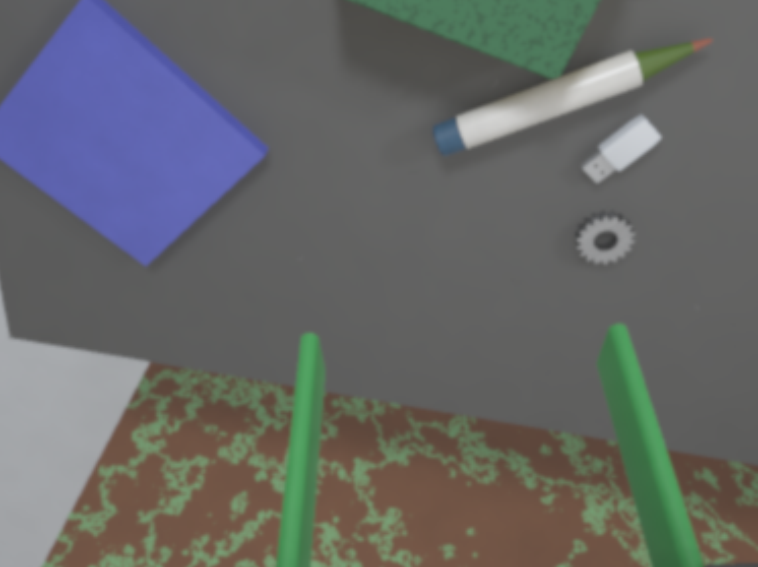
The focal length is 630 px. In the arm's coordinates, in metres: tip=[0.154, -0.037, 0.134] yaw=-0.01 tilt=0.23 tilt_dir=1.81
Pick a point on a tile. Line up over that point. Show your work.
Tile: pixel (120, 133)
Going straight down, the gripper lands at: (447, 78)
Error right in the picture: about -0.162 m
Error up in the picture: about -0.023 m
Picture right, in the arm's axes = (cos(yaw), sin(yaw)) = (cos(-0.01), sin(-0.01)) = (1.000, -0.010)
Picture up, in the arm's axes = (-sin(yaw), cos(yaw)) = (0.010, 1.000)
Move = error right * picture right + error up * picture up = -0.162 * (1.000, -0.010) + (-0.023) * (0.010, 1.000) = (-0.162, -0.021) m
Target = tip + move = (0.154, -0.037) + (-0.162, -0.021) = (-0.008, -0.058) m
Distance to move = sqrt((-0.162)^2 + (-0.021)^2) = 0.163 m
Lined up already (within 0.02 m)? 0.163 >= 0.02, so no
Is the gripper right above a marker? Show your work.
Marker: pixel (557, 96)
Going straight down, the gripper lands at: (447, 78)
Error right in the picture: about 0.050 m
Error up in the picture: about -0.003 m
Picture right, in the arm's axes = (cos(yaw), sin(yaw)) = (cos(-0.01), sin(-0.01)) = (1.000, -0.010)
Picture up, in the arm's axes = (-sin(yaw), cos(yaw)) = (0.010, 1.000)
Move = error right * picture right + error up * picture up = 0.050 * (1.000, -0.010) + (-0.003) * (0.010, 1.000) = (0.050, -0.004) m
Target = tip + move = (0.154, -0.037) + (0.050, -0.004) = (0.204, -0.041) m
Distance to move = sqrt(0.050^2 + (-0.004)^2) = 0.050 m
Lined up (within 0.02 m)? 0.050 >= 0.02, so no
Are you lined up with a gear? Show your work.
Gear: pixel (610, 246)
Going straight down, the gripper lands at: (447, 78)
Error right in the picture: about 0.089 m
Error up in the picture: about -0.093 m
Picture right, in the arm's axes = (cos(yaw), sin(yaw)) = (cos(-0.01), sin(-0.01)) = (1.000, -0.010)
Picture up, in the arm's axes = (-sin(yaw), cos(yaw)) = (0.010, 1.000)
Move = error right * picture right + error up * picture up = 0.089 * (1.000, -0.010) + (-0.093) * (0.010, 1.000) = (0.088, -0.094) m
Target = tip + move = (0.154, -0.037) + (0.088, -0.094) = (0.242, -0.131) m
Distance to move = sqrt(0.088^2 + (-0.094)^2) = 0.129 m
Lined up (within 0.02 m)? 0.129 >= 0.02, so no
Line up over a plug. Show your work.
Plug: pixel (622, 149)
Going straight down, the gripper lands at: (447, 78)
Error right in the picture: about 0.085 m
Error up in the picture: about -0.034 m
Picture right, in the arm's axes = (cos(yaw), sin(yaw)) = (cos(-0.01), sin(-0.01)) = (1.000, -0.010)
Picture up, in the arm's axes = (-sin(yaw), cos(yaw)) = (0.010, 1.000)
Move = error right * picture right + error up * picture up = 0.085 * (1.000, -0.010) + (-0.034) * (0.010, 1.000) = (0.085, -0.035) m
Target = tip + move = (0.154, -0.037) + (0.085, -0.035) = (0.239, -0.072) m
Distance to move = sqrt(0.085^2 + (-0.035)^2) = 0.092 m
Lined up already (within 0.02 m)? 0.092 >= 0.02, so no
